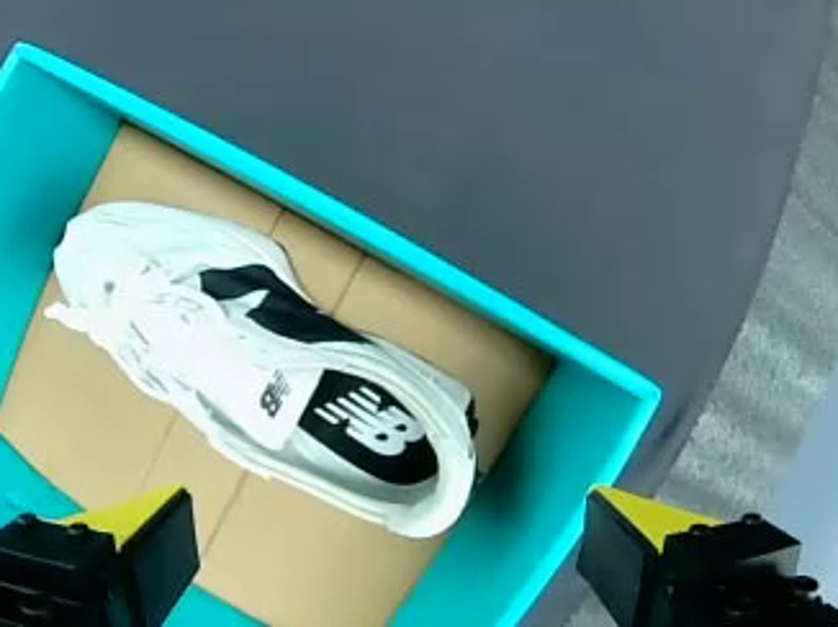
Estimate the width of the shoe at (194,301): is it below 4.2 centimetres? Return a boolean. false
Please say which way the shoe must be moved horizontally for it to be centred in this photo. right
